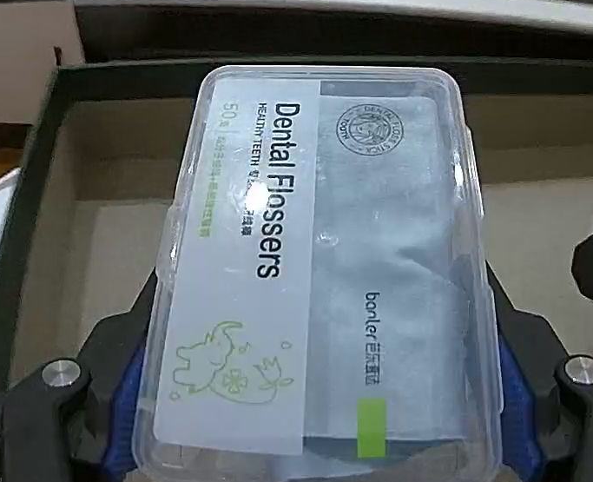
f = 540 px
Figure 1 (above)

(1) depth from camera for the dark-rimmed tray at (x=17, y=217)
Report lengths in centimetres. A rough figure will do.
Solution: 16 centimeters
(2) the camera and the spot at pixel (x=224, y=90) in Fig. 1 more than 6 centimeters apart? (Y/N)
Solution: Y
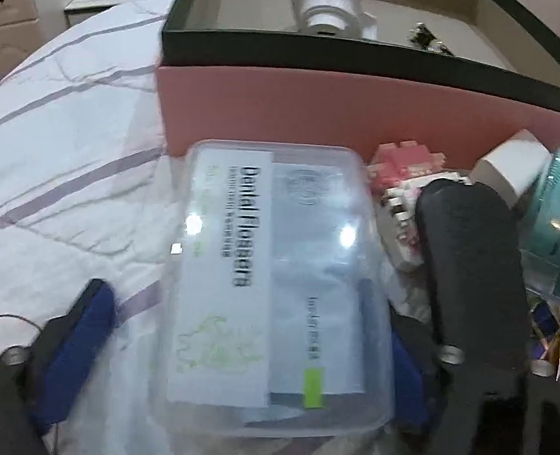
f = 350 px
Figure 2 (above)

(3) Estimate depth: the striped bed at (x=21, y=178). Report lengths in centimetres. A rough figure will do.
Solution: 12 centimeters
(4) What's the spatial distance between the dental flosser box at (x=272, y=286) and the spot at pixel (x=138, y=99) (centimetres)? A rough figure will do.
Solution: 13 centimeters
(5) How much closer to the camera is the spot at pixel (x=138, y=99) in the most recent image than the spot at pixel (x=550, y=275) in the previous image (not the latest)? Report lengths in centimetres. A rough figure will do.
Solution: 5 centimeters
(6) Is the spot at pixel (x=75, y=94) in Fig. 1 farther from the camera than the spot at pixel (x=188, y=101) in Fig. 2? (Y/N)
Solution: Y
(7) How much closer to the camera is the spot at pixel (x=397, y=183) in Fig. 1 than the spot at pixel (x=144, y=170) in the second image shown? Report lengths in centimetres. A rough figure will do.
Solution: 4 centimeters
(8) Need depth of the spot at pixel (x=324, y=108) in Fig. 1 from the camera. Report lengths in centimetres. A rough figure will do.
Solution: 11 centimeters
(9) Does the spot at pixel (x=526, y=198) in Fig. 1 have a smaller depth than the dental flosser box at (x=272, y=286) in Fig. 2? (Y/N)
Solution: N
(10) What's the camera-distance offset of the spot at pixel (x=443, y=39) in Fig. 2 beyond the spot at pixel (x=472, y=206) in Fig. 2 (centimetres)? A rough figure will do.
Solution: 14 centimeters
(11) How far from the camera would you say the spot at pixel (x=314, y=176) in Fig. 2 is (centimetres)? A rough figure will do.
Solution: 11 centimeters
